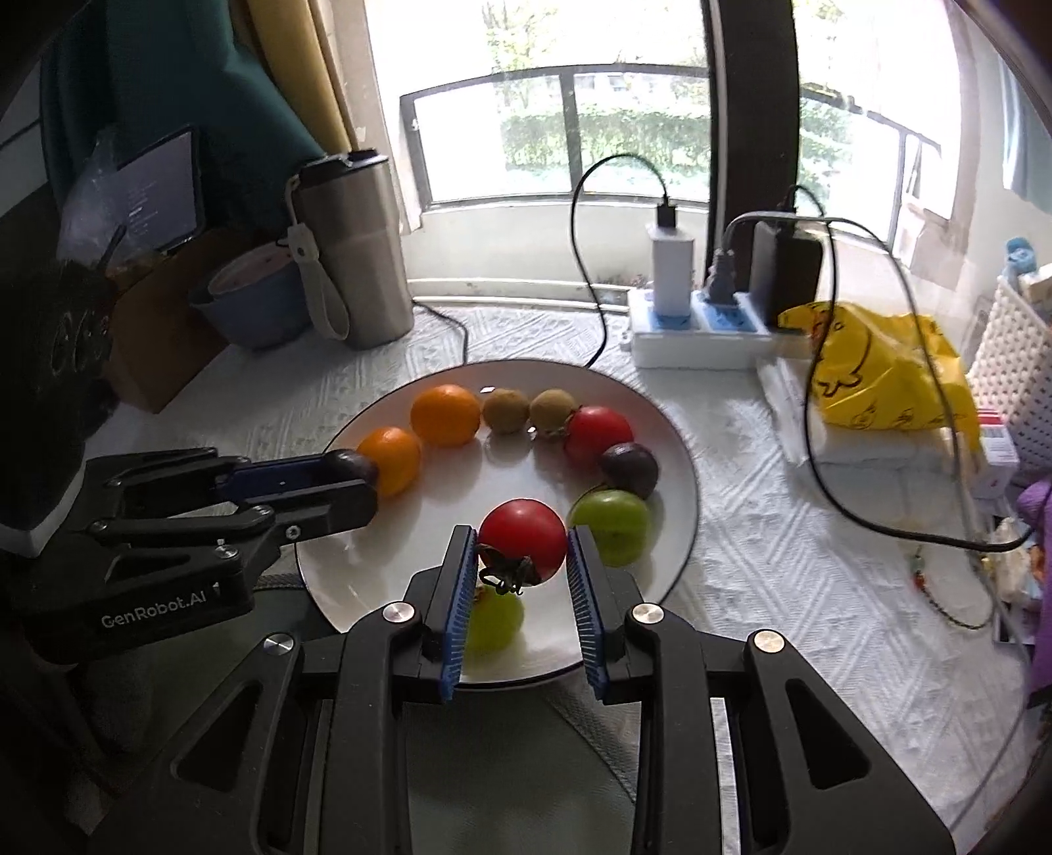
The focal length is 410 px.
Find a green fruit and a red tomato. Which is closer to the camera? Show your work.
Green fruit: pixel (615, 515), depth ≈ 13.9 cm
Red tomato: pixel (593, 429), depth ≈ 17.9 cm
Compare the depths: 13.9 < 17.9
Closer: green fruit
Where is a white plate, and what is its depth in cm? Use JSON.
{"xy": [359, 571], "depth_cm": 16.0}
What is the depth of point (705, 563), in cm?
15.3
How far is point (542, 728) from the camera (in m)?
0.114
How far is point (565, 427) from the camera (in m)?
0.189
